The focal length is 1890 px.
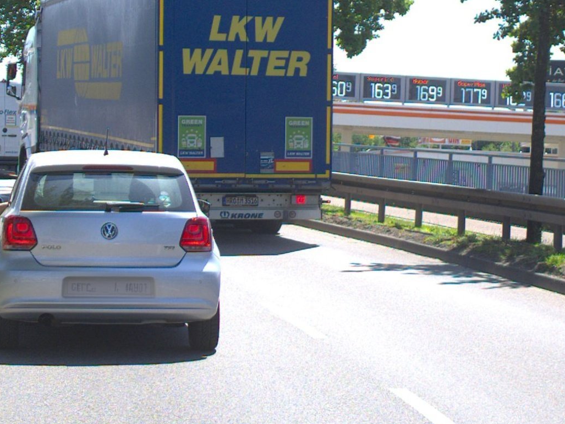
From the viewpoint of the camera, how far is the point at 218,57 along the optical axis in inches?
1030

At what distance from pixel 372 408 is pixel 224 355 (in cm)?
249

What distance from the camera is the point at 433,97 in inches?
2712

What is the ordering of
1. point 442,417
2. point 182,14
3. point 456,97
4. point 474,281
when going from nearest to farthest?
point 442,417
point 474,281
point 182,14
point 456,97

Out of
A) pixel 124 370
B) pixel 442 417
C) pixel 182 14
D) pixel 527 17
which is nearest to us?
pixel 442 417

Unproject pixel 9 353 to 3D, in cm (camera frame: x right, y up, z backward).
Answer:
(-195, -100, -1342)

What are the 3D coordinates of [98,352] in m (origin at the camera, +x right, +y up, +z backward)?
(-1.33, -1.00, -13.59)

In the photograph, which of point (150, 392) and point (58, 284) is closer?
point (150, 392)

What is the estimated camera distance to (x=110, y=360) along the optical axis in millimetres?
13297

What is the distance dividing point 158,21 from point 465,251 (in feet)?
20.3

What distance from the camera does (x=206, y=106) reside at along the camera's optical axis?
26.2 meters

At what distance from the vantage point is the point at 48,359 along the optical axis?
13.2 metres

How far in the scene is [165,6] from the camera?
26587 mm

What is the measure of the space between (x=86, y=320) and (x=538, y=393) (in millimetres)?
3167

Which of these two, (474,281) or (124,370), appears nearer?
(124,370)

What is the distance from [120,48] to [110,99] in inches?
52.1

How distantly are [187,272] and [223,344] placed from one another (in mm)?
701

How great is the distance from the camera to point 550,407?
441 inches

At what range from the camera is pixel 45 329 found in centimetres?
1311

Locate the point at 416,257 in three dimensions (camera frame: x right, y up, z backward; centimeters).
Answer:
(173, -58, -2448)

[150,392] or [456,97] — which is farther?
[456,97]

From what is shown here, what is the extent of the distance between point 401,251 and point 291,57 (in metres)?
3.23

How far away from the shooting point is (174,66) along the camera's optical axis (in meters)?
25.7
